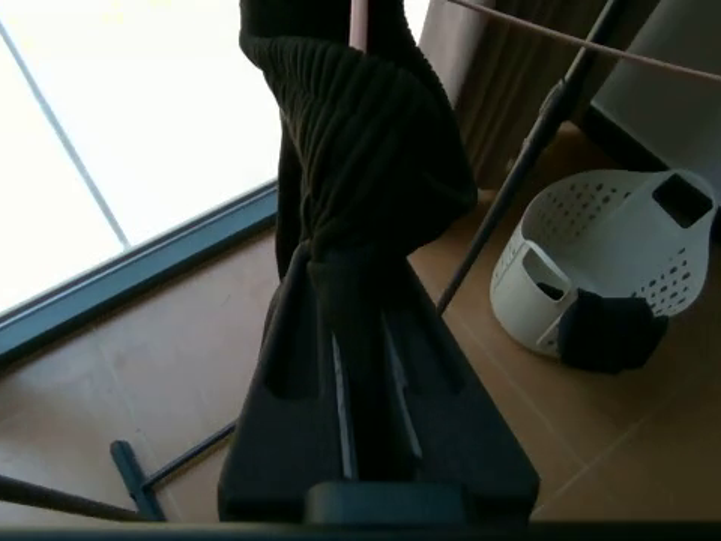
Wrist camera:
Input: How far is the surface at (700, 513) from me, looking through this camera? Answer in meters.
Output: 1.145
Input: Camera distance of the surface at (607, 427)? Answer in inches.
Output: 47.9
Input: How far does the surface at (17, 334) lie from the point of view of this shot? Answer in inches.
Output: 46.0
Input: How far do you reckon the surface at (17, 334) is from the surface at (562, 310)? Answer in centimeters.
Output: 131.0
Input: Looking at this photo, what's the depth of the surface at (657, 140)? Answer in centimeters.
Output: 158.4
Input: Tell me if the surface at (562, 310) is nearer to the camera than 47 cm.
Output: No.
